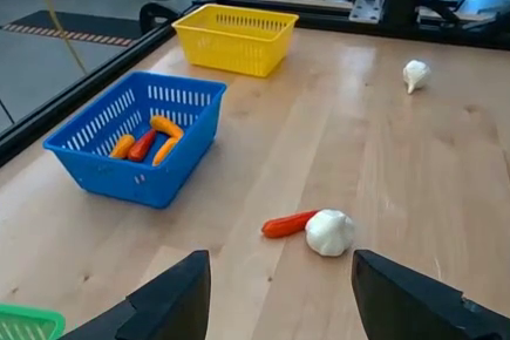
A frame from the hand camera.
Question: Identify which of the garlic bulb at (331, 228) and the blue basket at (148, 94) is closer to the gripper's fingertips. Return JSON.
Answer: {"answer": "garlic bulb"}

Question: Would moving the red pepper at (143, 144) left or right bring it to the horizontal centre of the image? Return JSON.
Answer: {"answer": "right"}

Question: Which direction in the image, down or up, should the garlic bulb be moved toward the red pepper? Return JSON.
Answer: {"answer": "up"}

